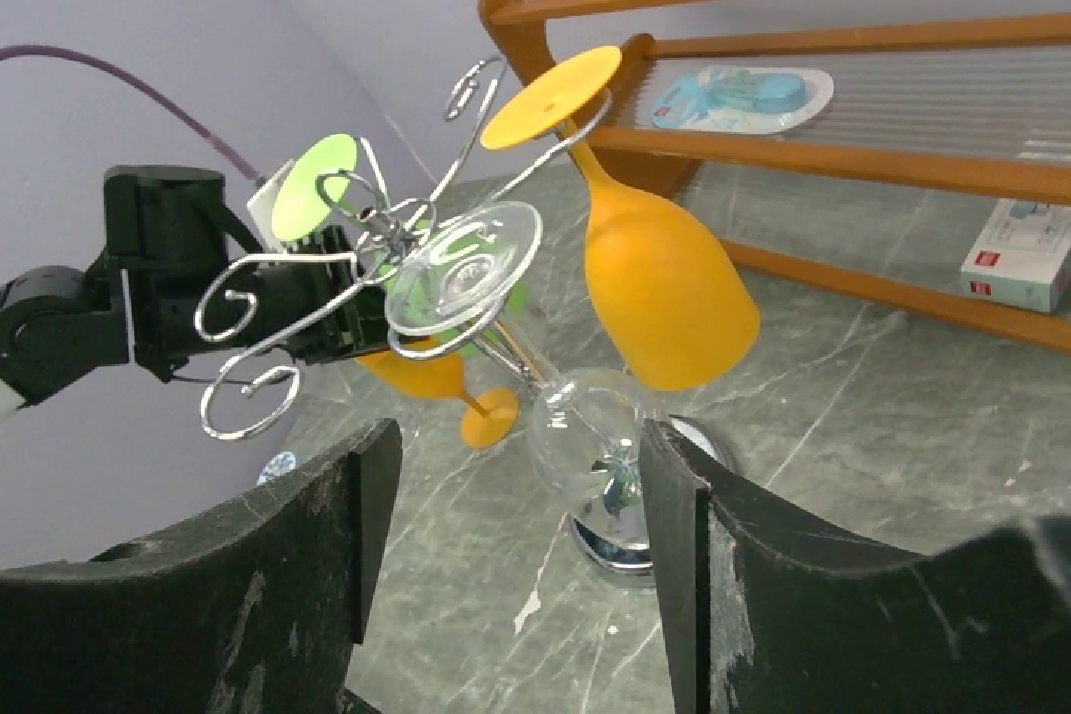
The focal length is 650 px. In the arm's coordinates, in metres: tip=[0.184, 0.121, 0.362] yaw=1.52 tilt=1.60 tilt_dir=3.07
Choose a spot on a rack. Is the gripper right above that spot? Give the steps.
Rack: pixel (946, 85)
Where the gripper would land: below the picture
Gap right in the picture ≈ 0.199 m
Gap up in the picture ≈ 0.336 m
Picture right, in the arm's axes = (cos(yaw), sin(yaw)) = (cos(1.52), sin(1.52)) = (0.051, 0.999)
Picture up, in the arm's axes = (-sin(yaw), cos(yaw)) = (-0.999, 0.051)
Move = gap right · picture right + gap up · picture up = 0.199 · (0.051, 0.999) + 0.336 · (-0.999, 0.051) = (-0.326, 0.216) m
Target = tip + move = (0.184, 0.121) + (-0.326, 0.216) = (-0.142, 0.337) m
Distance to move = √((-0.326)² + 0.216²) = 0.391 m
Lined up (within 0.02 m)? 0.391 ≥ 0.02, so no
